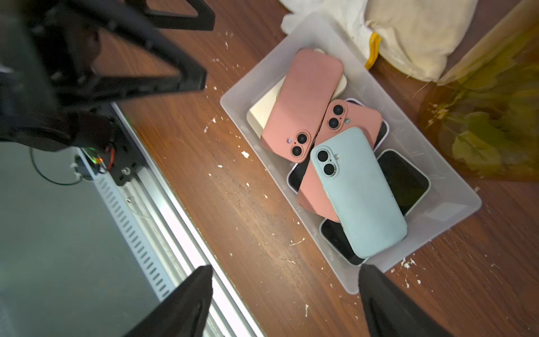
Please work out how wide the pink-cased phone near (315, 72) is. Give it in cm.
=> 7.3 cm.
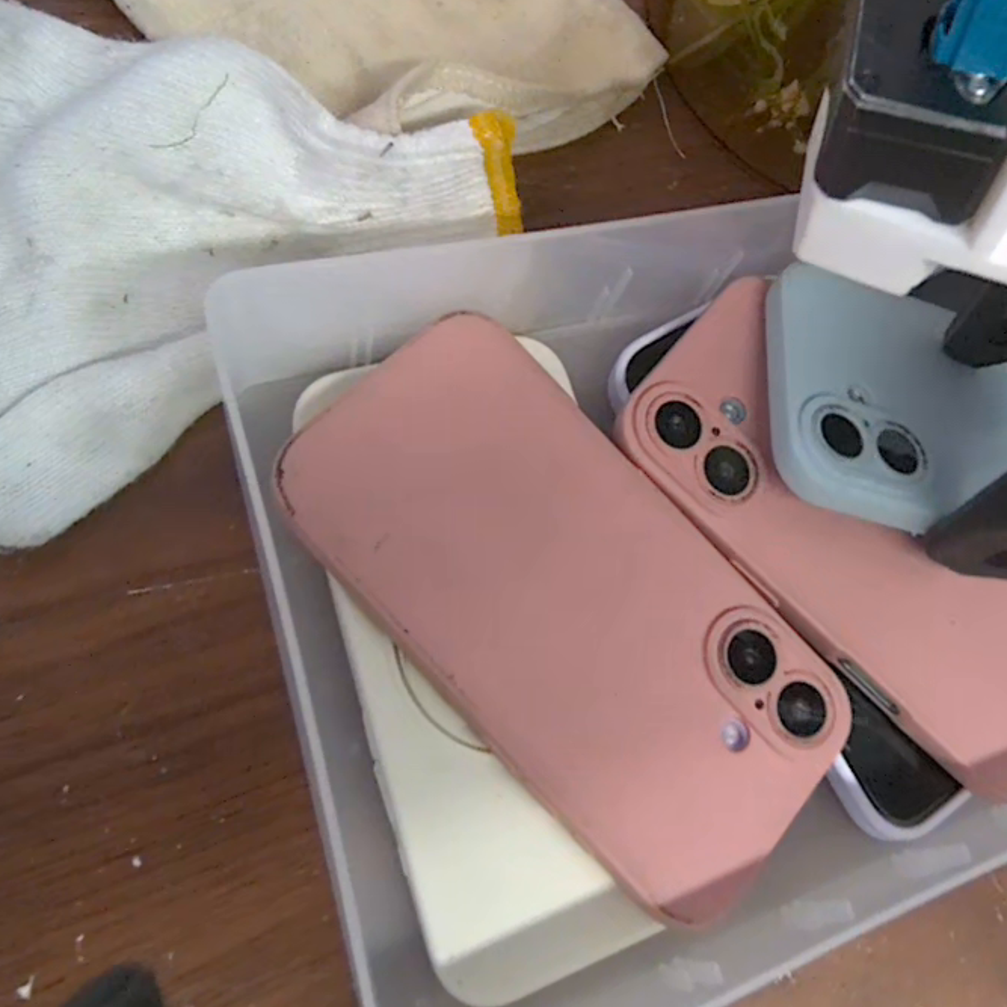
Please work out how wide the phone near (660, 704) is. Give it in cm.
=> 7.2 cm.
